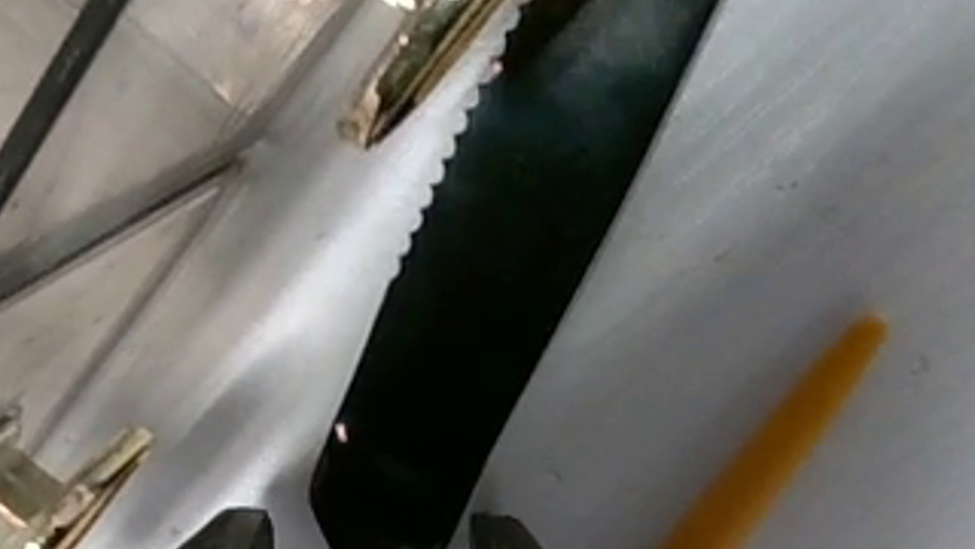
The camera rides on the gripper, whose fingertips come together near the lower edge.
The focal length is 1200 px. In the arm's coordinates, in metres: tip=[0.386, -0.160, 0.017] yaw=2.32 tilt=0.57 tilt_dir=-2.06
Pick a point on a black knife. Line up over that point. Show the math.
Black knife: pixel (559, 184)
Where the gripper would land: (375, 527)
Gap right in the image ≈ 0.022 m
Gap up in the image ≈ 0.045 m
Image right, in the arm's axes = (cos(yaw), sin(yaw)) = (cos(2.32), sin(2.32)) = (-0.681, 0.732)
Image up, in the arm's axes = (-sin(yaw), cos(yaw)) = (-0.732, -0.681)
Move = gap right * image right + gap up * image up = 0.022 * (-0.681, 0.732) + 0.045 * (-0.732, -0.681) = (-0.048, -0.015) m
Goal = tip + move = (0.386, -0.160) + (-0.048, -0.015) = (0.338, -0.175) m
Length of the move = sqrt((-0.048)^2 + (-0.015)^2) = 0.050 m
Lined up before moving (within 0.02 m)? 0.050 >= 0.02, so no
